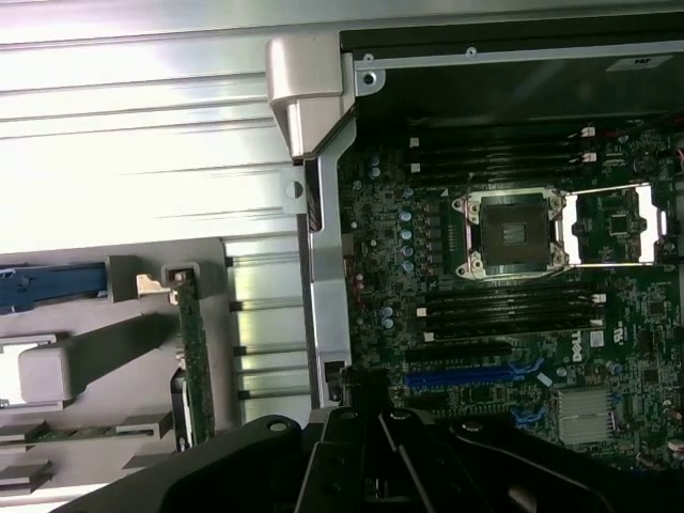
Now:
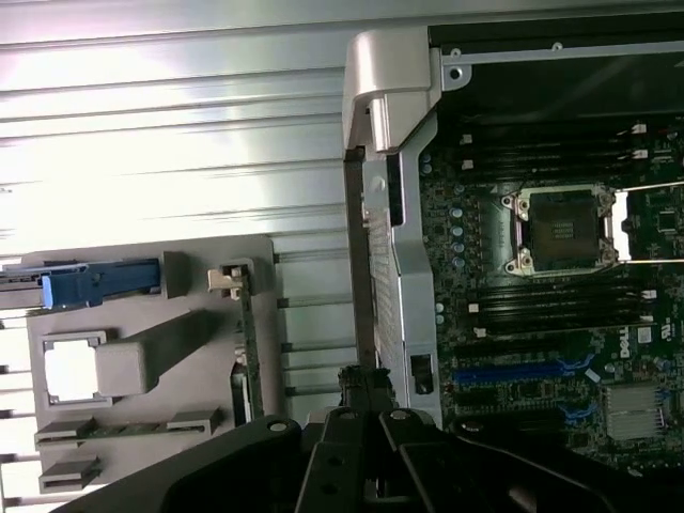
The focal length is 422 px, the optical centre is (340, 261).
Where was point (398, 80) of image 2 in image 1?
[310, 86]
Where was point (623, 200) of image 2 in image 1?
[573, 203]
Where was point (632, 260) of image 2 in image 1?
[582, 263]
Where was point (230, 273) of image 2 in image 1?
[173, 277]
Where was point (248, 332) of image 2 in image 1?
[189, 337]
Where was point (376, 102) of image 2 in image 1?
[291, 107]
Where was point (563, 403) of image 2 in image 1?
[515, 407]
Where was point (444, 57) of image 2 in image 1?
[356, 62]
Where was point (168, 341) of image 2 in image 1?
[103, 345]
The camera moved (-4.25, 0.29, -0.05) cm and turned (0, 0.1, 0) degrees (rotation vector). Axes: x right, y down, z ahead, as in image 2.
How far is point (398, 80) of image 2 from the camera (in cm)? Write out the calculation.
Match in image 1: (310, 86)
Lens distortion: small
Without the rotation = (310, 86) rotated by (0, -0.1, 0) degrees = (309, 86)
Disparity in x = 309 − 398 = -89 px
Pixels from centre = 309 − 340 = -31 px
Depth = (focal length × move right − pixels from centre × move ahead) / disparity = (422 × (-4.25) − (-31) × (-0.05)) / (-89) = (-1793.5 − 1.55) / (-89) = -1795.05 / (-89) = 20.2 cm
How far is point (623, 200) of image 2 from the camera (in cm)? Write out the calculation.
Match in image 1: (573, 203)
Lens distortion: small
Without the rotation = (573, 203) rotated by (0, -0.1, 0) degrees = (572, 203)
Disparity in x = 572 − 623 = -51 px
Pixels from centre = 572 − 340 = 232 px
Depth = (focal length × move right − pixels from centre × move ahead) / disparity = (422 × (-4.25) − 232 × (-0.05)) / (-51) = (-1793.5 − (-11.6)) / (-51) = -1781.9 / (-51) = 34.9 cm
